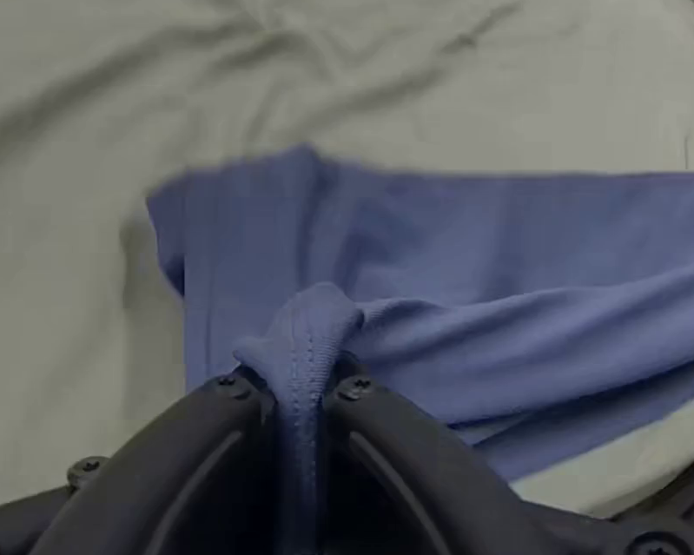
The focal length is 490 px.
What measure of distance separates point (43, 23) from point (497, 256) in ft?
0.97

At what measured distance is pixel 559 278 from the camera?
0.21 m

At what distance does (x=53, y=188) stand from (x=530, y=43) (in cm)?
37.6

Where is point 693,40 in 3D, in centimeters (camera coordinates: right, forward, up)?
(50.5, 53.3, 29.3)

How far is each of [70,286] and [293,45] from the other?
0.657 ft

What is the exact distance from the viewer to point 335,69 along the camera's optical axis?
281 mm

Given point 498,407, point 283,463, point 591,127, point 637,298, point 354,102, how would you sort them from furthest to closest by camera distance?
point 591,127, point 354,102, point 637,298, point 498,407, point 283,463

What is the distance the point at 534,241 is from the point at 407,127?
0.329 ft

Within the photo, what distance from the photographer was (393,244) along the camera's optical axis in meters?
0.21

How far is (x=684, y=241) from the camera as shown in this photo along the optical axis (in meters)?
0.25

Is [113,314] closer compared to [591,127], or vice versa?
[113,314]

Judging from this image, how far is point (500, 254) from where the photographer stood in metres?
0.21

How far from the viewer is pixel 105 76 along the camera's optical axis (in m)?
0.23

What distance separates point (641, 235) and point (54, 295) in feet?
0.93

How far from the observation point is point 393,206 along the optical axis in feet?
0.72

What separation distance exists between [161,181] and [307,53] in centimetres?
13.5

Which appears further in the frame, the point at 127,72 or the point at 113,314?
the point at 127,72

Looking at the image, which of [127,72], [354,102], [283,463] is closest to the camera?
[283,463]

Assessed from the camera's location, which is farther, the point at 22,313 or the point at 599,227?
the point at 599,227

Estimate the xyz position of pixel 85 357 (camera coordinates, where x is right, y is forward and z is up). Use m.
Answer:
(-0.095, 0.167, -0.034)

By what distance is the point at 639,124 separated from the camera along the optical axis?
13.67 inches

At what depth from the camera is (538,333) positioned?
0.578 feet

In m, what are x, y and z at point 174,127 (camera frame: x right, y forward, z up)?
(-0.087, 0.227, 0.073)
